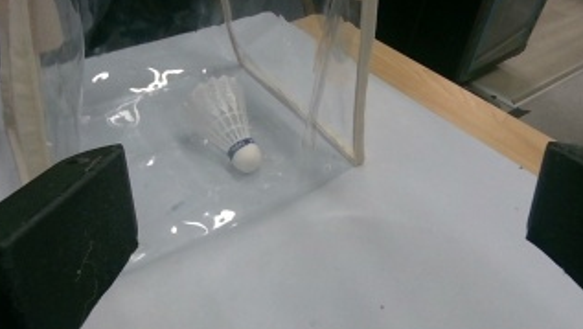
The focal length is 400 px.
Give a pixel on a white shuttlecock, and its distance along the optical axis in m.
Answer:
(227, 125), 0.338 m

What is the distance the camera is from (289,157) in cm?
36.0

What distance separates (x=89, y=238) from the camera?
71mm

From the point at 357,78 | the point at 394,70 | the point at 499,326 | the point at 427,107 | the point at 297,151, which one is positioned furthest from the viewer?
the point at 394,70

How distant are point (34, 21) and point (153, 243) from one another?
0.548 feet

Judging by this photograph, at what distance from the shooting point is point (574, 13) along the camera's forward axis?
2.489 metres

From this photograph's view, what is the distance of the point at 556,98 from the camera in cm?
176.4

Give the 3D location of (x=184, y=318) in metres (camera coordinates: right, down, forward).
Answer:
(-0.067, 0.097, 0.251)

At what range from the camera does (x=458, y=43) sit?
155.1 cm

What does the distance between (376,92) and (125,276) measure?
308mm

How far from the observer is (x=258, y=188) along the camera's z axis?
33.3 centimetres

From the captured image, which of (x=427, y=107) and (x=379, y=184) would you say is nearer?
(x=379, y=184)

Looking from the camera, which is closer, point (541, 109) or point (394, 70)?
point (394, 70)

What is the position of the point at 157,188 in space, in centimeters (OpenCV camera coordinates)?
(-10.9, 1.9, 32.8)

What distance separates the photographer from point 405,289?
0.887 ft

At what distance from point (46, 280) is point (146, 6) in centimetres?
40.0

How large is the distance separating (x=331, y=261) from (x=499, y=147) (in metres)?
0.248

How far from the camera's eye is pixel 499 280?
0.911ft
